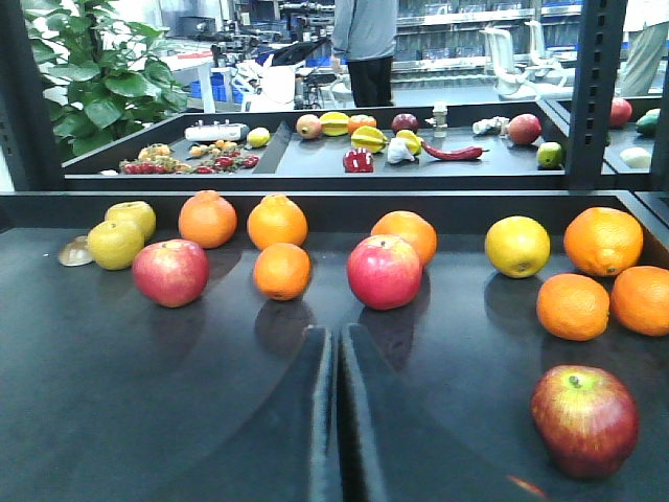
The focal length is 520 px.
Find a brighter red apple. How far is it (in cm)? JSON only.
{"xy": [170, 269], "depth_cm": 67.2}
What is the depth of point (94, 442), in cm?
48.5
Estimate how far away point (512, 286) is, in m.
0.705
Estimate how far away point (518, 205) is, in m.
0.839
